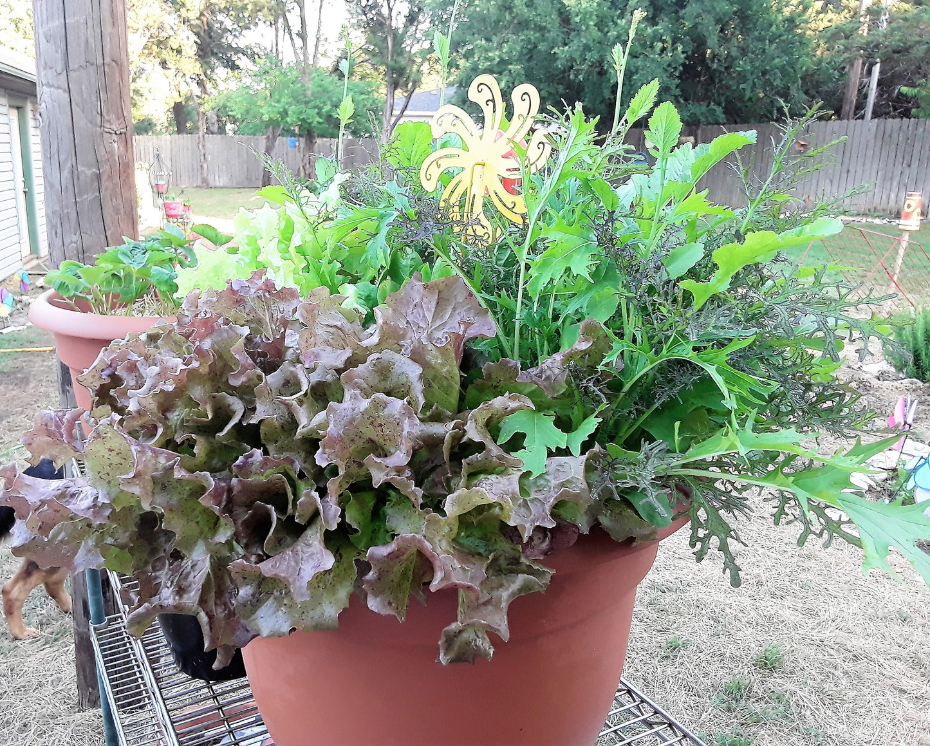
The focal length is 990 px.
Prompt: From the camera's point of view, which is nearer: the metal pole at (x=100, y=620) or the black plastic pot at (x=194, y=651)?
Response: the black plastic pot

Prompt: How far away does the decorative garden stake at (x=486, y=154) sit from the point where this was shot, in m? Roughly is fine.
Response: about 0.93 m

